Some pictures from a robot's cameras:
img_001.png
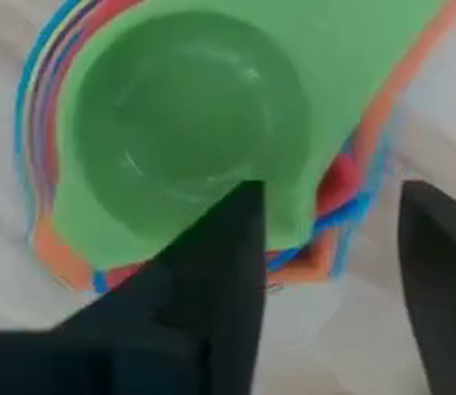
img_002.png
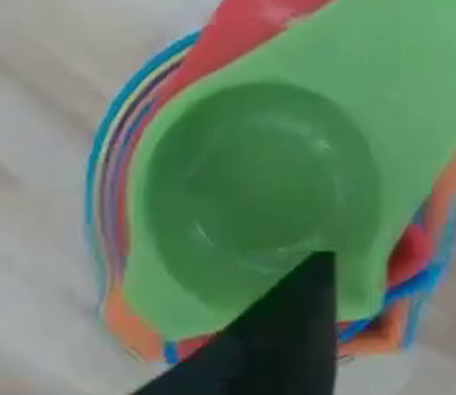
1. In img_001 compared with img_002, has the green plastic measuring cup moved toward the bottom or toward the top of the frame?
toward the top
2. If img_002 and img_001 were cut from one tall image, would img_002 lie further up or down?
up
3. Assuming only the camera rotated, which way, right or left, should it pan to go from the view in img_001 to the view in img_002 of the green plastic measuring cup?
left
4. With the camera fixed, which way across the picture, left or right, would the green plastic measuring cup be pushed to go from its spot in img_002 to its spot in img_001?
left
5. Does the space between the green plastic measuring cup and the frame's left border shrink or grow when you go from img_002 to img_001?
shrink
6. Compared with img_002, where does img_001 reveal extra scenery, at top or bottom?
bottom
